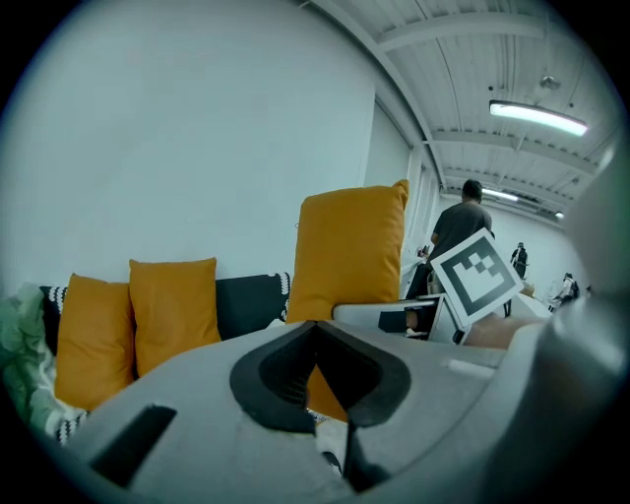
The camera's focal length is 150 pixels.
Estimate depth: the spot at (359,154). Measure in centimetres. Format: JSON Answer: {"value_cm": 109.6}
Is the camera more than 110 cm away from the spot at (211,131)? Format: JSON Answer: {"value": false}
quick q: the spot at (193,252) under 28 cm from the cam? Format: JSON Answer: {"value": false}
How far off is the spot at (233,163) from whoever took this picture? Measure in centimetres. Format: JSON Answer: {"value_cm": 58.9}
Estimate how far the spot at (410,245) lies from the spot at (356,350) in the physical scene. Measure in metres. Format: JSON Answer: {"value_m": 3.873}
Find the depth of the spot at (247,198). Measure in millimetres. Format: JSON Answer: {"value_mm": 682}
